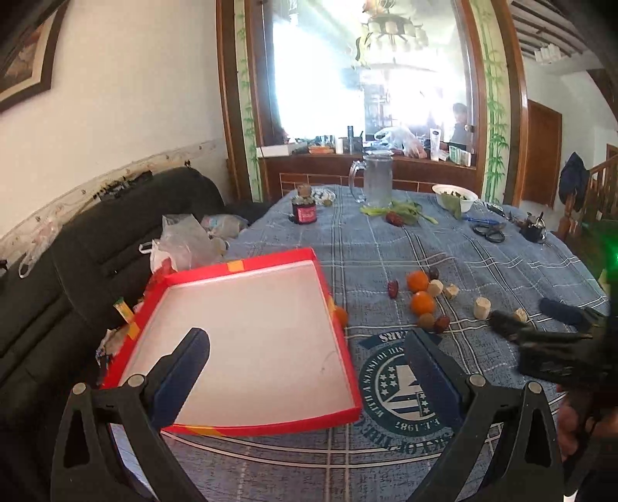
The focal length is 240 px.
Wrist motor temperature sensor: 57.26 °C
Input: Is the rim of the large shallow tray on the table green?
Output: No, the rim of the tray is mainly red.
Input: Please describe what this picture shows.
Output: The picture shows a robot's gripper fingers before a table covered with a blue patterned cloth, on which rest a shallow tray, a clear pitcher, a jar and several small food-like items, with a dark sofa to the left and a large mirror in the background.
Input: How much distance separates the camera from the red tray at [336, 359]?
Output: 213 mm
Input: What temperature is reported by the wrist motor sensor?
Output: 57.26 °C
